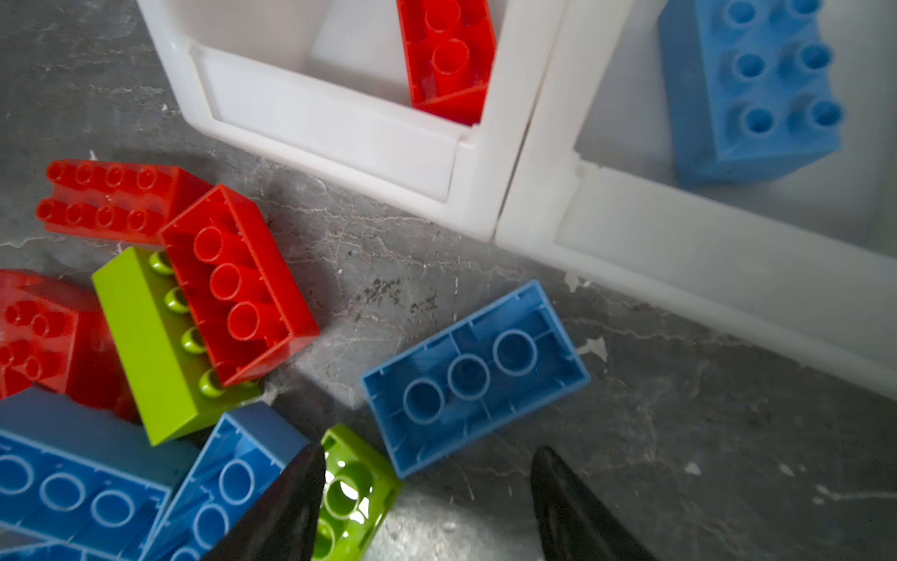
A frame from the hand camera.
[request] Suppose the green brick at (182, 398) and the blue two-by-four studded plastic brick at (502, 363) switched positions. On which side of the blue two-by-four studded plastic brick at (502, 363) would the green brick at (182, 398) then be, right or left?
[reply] right
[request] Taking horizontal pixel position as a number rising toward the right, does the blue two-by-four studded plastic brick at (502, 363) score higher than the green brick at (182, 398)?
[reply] yes
